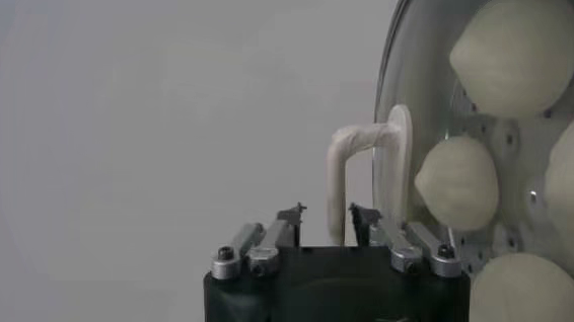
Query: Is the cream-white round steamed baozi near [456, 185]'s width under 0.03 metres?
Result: No.
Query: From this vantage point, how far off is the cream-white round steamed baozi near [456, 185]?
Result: 24.9 centimetres.
